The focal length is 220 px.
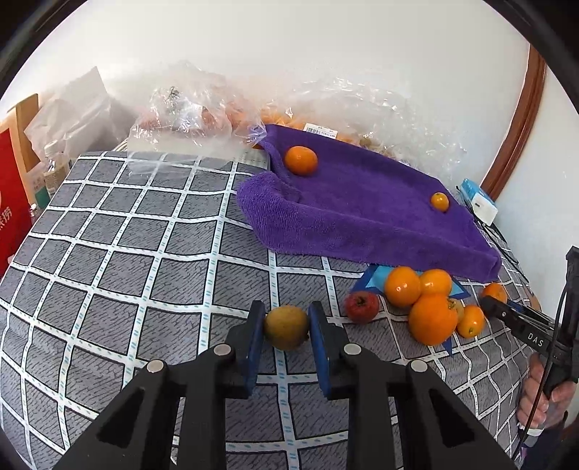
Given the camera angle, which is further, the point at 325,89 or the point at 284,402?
the point at 325,89

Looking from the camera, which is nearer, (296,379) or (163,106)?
(296,379)

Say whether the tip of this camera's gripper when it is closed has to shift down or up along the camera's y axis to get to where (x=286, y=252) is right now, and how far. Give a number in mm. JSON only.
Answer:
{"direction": "up", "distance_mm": 34}

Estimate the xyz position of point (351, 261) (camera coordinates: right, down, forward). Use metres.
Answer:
(0.055, 0.009, 0.182)

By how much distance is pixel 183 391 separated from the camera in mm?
62

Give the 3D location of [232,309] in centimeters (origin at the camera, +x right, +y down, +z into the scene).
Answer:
(-3.2, 3.5, 12.7)

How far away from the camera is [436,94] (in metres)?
0.345

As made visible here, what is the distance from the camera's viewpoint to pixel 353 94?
32.1 cm

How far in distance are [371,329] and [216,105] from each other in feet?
1.062

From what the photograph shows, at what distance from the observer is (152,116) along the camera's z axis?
8.16 inches

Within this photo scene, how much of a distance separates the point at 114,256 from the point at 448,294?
27.6 centimetres

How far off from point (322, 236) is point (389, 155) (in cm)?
30.0

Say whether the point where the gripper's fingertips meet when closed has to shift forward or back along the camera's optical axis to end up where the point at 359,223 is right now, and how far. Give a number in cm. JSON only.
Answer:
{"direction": "forward", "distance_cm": 3.0}

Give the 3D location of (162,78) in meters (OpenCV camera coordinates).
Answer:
(-0.267, -0.373, 0.314)

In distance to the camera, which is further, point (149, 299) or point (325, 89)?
point (325, 89)

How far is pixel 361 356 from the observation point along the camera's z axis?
0.236 ft

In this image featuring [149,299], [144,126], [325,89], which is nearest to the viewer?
[149,299]

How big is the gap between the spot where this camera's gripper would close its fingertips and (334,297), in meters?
0.043

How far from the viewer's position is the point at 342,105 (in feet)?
1.155

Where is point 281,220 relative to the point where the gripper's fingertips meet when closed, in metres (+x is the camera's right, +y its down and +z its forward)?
(-0.003, -0.056, 0.022)

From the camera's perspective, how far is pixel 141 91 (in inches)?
12.67

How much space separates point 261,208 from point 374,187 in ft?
0.691

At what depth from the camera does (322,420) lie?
92mm

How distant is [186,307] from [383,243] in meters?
0.153

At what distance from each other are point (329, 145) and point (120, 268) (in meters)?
0.305

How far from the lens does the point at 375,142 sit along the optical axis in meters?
0.372

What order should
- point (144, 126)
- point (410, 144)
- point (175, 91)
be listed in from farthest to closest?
point (410, 144) > point (175, 91) > point (144, 126)
